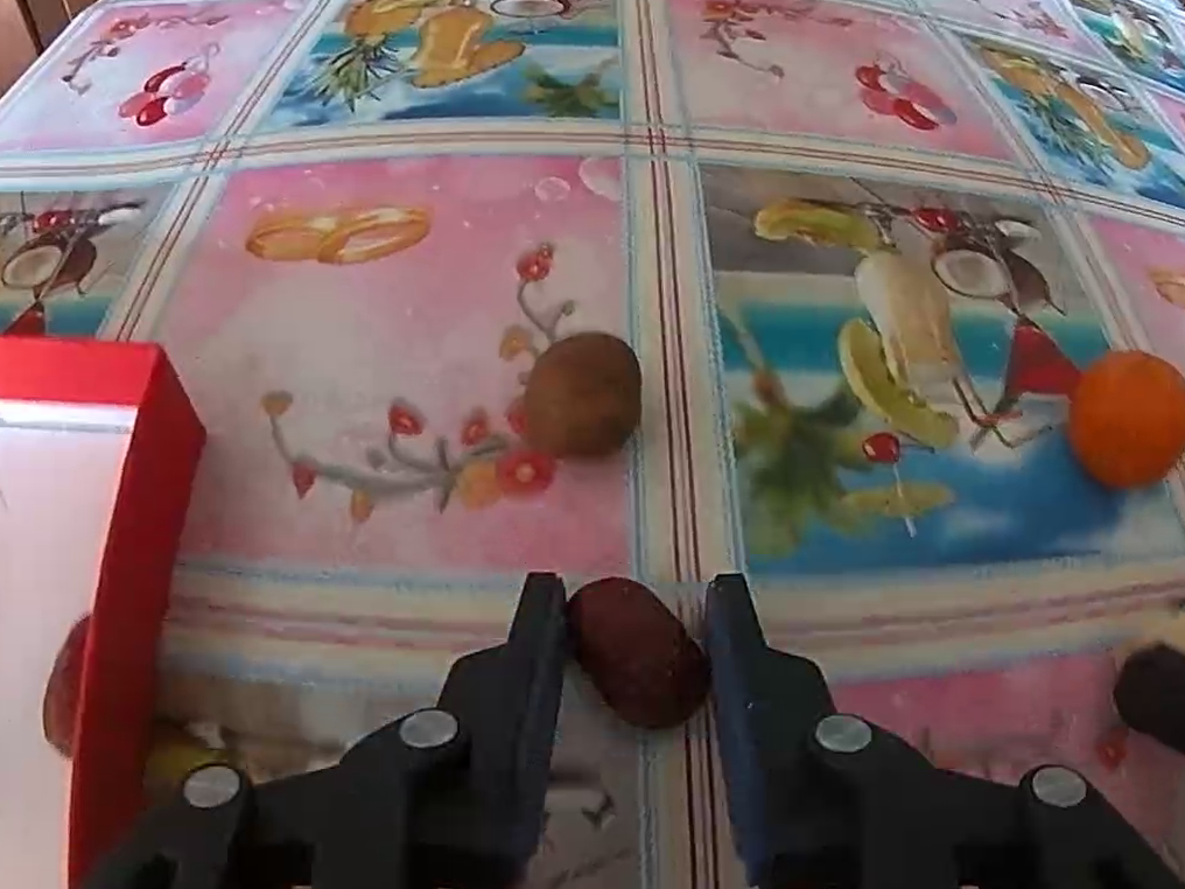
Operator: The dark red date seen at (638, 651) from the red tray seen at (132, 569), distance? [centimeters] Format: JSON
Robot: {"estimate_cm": 9.1}
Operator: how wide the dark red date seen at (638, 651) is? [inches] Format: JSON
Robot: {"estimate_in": 0.7}
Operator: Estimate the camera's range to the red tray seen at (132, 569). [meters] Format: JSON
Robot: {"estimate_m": 0.104}
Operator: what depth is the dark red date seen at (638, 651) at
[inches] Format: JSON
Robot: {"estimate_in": 4.3}
